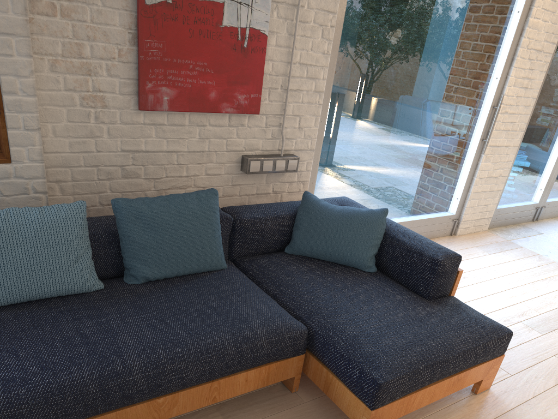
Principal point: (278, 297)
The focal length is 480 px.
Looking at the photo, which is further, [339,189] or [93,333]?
[339,189]

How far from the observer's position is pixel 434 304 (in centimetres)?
257

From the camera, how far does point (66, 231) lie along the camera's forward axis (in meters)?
2.04

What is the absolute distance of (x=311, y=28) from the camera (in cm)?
285

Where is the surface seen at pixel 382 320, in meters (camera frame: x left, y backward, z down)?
(-0.51, -2.31, 0.11)

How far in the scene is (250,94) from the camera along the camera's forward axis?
2.80 metres

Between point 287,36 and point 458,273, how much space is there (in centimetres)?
170

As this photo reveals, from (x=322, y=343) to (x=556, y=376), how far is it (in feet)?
5.34

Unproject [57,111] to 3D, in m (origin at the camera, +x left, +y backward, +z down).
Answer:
(1.08, -2.31, -0.91)

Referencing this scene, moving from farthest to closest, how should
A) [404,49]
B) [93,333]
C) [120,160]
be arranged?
[404,49]
[120,160]
[93,333]

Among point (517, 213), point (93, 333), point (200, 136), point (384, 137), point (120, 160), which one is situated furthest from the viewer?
point (517, 213)

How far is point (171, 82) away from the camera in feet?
8.25

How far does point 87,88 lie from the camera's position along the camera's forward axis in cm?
234

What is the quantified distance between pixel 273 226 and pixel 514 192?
12.0ft

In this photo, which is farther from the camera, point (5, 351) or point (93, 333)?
point (93, 333)

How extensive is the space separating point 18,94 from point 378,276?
1.98 meters

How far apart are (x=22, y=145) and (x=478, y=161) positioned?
12.7ft

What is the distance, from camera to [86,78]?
2.32 meters

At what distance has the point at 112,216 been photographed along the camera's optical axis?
239 cm

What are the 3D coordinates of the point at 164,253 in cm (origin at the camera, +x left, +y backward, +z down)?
(55, -230, -22)

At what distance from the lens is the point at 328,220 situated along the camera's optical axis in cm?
279

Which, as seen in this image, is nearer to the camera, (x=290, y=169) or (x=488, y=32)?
(x=290, y=169)

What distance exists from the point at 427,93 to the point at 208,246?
8.05ft
